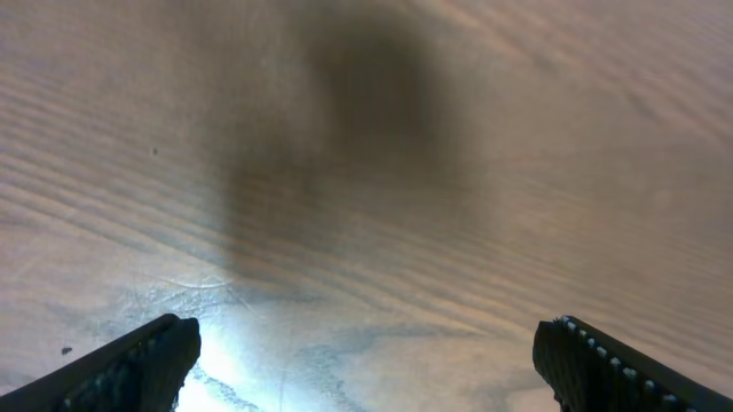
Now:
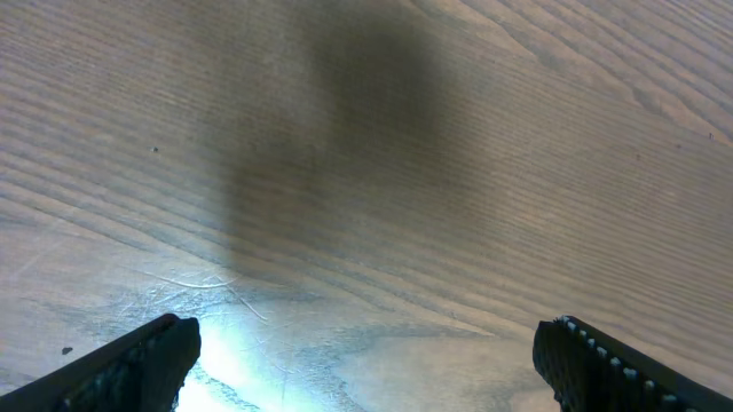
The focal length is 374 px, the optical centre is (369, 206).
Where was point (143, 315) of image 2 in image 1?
[142, 315]
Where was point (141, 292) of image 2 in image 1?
[140, 292]
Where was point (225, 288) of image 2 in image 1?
[223, 289]
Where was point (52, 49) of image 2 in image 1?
[52, 53]
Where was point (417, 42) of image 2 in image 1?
[413, 46]
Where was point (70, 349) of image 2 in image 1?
[69, 349]
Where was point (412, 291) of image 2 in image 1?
[409, 291]
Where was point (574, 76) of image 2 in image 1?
[567, 79]
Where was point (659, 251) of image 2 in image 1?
[652, 251]
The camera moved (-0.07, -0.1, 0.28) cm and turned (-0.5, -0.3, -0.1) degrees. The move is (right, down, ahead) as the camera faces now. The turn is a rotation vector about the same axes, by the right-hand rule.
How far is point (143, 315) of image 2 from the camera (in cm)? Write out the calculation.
In image 1: (142, 315)
Lens distortion: small
Without the rotation = (142, 315) rotated by (0.5, 0.3, 0.1) degrees = (145, 311)
Disparity in y = 311 - 315 = -4 px, too small to triangulate
Depth ≈ 18.7 cm
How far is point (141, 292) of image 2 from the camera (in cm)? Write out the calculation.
In image 1: (140, 292)
Lens distortion: small
Without the rotation = (140, 292) rotated by (0.5, 0.3, 0.1) degrees = (143, 288)
Disparity in y = 288 - 292 = -4 px, too small to triangulate
Depth ≈ 18.7 cm
